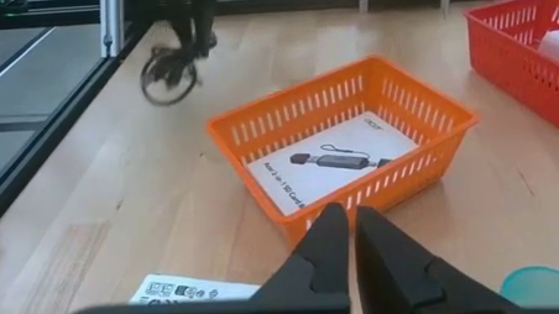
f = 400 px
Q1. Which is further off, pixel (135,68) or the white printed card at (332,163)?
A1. pixel (135,68)

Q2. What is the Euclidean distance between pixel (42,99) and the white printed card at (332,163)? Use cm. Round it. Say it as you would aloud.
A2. two hundred seven centimetres

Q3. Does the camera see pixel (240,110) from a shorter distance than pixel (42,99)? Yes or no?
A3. yes

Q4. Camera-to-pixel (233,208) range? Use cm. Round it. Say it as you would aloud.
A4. thirty centimetres

